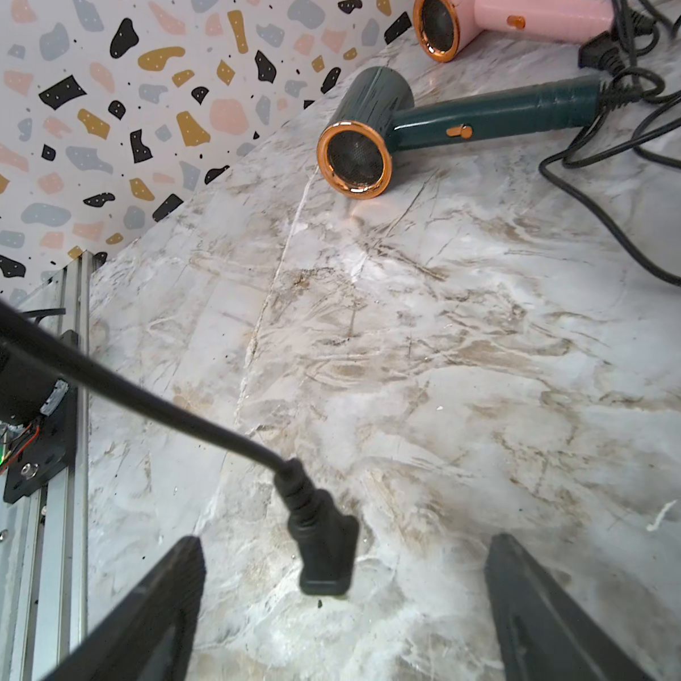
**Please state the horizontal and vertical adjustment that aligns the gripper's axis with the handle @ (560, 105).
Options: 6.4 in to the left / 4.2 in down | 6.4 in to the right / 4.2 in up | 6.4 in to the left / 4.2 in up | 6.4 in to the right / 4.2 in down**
6.4 in to the right / 4.2 in up

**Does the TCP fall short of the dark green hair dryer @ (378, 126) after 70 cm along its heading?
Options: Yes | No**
No

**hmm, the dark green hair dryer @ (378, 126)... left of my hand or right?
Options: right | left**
right

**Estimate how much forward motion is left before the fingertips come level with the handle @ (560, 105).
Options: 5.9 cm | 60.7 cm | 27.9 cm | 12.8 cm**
27.9 cm

